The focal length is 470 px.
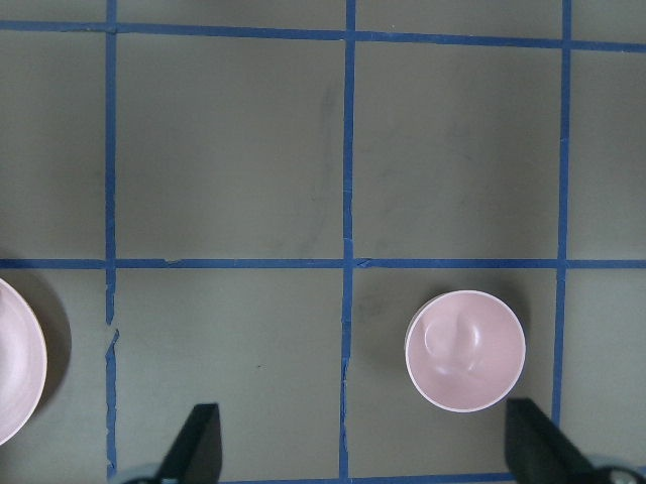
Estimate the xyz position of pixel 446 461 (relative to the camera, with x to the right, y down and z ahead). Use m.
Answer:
(0.134, 0.239, 0.512)

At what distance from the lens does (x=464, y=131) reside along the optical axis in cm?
49.5

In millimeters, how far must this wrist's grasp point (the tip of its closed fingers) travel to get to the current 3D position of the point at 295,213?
341

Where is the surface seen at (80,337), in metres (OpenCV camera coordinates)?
(-0.249, 0.096, 0.477)

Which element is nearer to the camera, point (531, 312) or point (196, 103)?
point (196, 103)

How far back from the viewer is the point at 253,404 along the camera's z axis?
49.3 cm

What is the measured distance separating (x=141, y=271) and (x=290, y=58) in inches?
10.44

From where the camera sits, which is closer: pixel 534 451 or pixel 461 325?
pixel 534 451

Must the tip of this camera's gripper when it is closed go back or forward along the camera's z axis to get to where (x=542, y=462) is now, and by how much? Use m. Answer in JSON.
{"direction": "back", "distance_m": 0.040}

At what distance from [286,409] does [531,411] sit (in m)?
0.397

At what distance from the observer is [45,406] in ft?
1.566

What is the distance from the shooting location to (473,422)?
1.683ft

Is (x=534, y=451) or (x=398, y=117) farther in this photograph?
(x=398, y=117)

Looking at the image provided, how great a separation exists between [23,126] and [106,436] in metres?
0.325

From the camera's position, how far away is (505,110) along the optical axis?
0.497 meters

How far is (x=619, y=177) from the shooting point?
0.509 meters

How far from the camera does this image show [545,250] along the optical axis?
50.8 centimetres

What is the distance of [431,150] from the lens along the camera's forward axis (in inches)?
19.45

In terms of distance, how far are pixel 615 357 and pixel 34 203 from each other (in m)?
0.638

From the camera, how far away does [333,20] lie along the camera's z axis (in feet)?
1.577

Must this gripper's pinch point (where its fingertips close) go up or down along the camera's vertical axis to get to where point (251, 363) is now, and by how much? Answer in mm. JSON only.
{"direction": "down", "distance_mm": 68}

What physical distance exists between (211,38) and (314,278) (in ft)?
0.872

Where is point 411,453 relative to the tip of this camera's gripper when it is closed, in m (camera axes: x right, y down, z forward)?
(0.082, 0.170, 0.348)

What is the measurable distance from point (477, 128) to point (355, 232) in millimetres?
170

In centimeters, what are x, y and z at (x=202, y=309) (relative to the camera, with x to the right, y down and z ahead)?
(-12.6, 6.8, 48.5)
